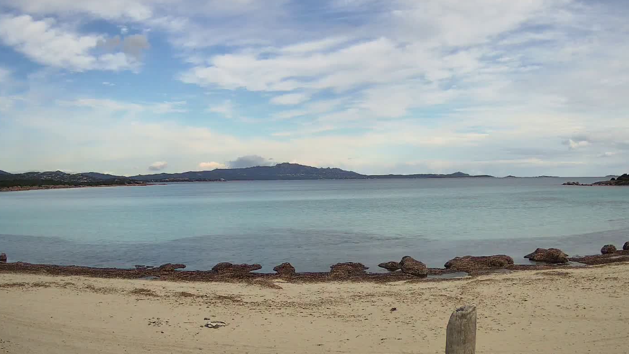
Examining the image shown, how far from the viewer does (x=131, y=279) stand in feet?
54.2

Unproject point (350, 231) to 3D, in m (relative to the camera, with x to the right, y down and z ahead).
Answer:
(2.56, 3.79, 31.34)

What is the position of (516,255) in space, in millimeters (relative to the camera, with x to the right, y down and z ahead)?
(9515, 3718, 20706)

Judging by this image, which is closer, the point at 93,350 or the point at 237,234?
the point at 93,350

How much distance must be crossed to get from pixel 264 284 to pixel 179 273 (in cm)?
462

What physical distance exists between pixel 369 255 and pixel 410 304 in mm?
10541

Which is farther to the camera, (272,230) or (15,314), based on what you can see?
(272,230)

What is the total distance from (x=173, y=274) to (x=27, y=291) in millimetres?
5063

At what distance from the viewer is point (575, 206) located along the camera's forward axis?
49442 mm

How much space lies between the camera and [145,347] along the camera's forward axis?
27.7ft

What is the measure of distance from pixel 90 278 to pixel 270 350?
11.0 meters

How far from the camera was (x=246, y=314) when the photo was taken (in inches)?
421

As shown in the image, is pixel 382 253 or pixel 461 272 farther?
pixel 382 253

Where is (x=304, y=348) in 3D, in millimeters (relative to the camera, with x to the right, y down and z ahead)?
(-171, 3113, 8198)

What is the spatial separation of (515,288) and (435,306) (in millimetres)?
3217

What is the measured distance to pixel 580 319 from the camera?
30.1 ft

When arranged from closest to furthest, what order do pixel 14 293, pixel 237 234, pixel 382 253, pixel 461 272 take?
pixel 14 293 < pixel 461 272 < pixel 382 253 < pixel 237 234

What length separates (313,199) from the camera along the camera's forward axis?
74.1 metres

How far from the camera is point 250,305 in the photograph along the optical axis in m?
11.8

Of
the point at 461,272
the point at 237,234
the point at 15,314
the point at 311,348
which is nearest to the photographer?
the point at 311,348

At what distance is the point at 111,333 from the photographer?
9.32 metres

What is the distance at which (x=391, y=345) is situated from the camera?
8.17m

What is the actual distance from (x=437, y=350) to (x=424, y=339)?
0.60m
